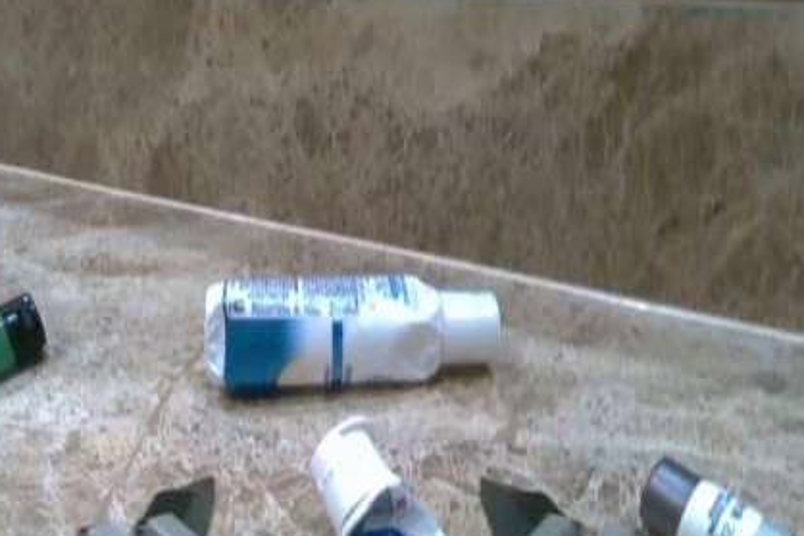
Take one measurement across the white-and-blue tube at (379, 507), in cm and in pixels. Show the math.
Physical size ≈ 2.9 cm
Edge pixels: (335, 535), (410, 489)
Size in pixels = sqrt((410 - 335)^2 + (535 - 489)^2) = 88 px
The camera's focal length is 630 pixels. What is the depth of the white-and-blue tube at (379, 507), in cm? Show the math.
Depth = focal length * physical size / size in pixels = 630 * 2.9 / 88 = 20.8 cm
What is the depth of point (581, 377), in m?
0.304
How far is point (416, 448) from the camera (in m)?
0.273
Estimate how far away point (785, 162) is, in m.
0.299
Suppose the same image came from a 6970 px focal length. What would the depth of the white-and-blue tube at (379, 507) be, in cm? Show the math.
Depth = focal length * physical size / size in pixels = 6970 * 2.9 / 88 = 229.7 cm
